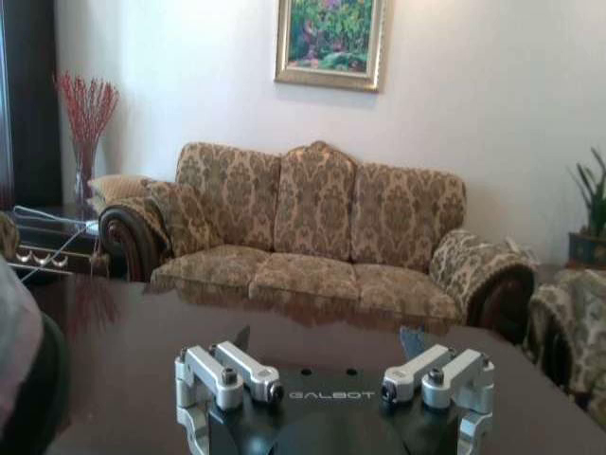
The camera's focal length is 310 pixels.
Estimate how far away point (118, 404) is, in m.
0.631
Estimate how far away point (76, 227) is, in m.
1.886
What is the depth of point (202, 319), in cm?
102.2
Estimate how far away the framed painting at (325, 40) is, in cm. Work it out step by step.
True span: about 78.9 cm
Opposite edges: (278, 36), (382, 46)
Span in pixels = sqrt((382 - 278)^2 + (46 - 36)^2) = 104 px
Distance from the camera = focal length * true span / span in pixels = 310 * 78.9 / 104 = 235.2 cm
